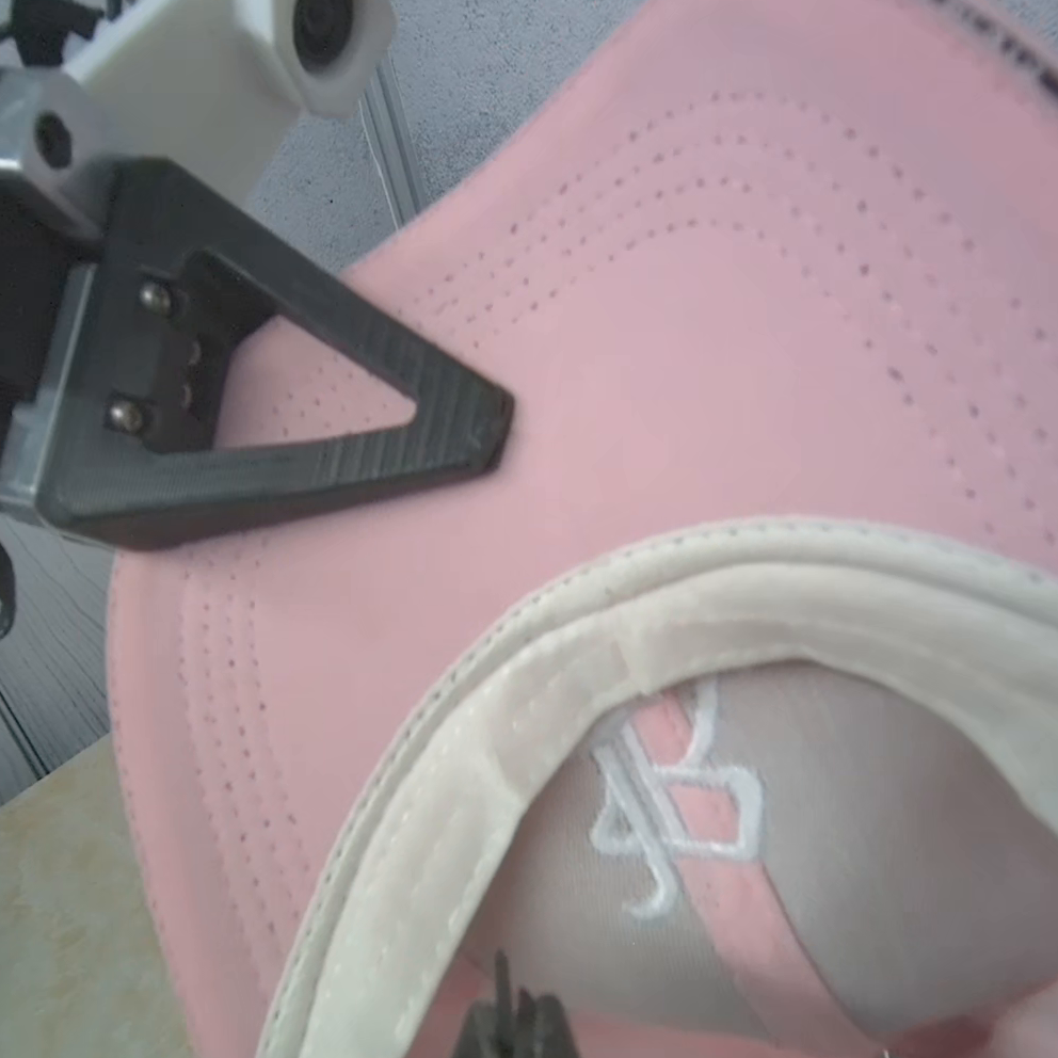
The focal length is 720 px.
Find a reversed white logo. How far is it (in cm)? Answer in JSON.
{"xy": [638, 826], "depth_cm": 10.6}
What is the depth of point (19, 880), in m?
0.53
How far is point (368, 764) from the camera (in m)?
0.13
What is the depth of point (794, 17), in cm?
10.3
